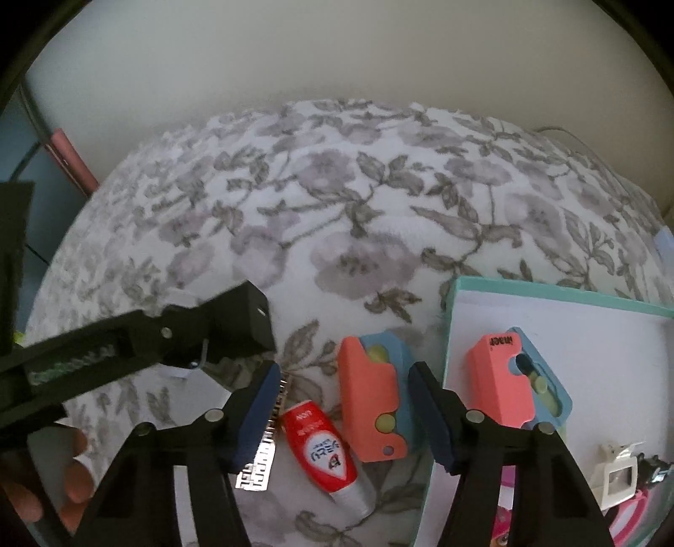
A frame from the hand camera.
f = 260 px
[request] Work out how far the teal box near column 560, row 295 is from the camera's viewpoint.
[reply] I'd estimate 126 mm.
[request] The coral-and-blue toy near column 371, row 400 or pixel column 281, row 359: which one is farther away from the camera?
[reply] Pixel column 281, row 359 lies farther out.
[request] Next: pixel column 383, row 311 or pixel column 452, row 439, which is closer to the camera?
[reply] Pixel column 452, row 439 is the nearer one.
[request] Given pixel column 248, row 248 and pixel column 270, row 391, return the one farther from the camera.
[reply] The farther one is pixel column 248, row 248.
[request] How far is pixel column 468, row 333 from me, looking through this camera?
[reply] Approximately 147 mm.
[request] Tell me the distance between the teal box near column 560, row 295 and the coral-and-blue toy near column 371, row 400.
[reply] Close to 140 mm.
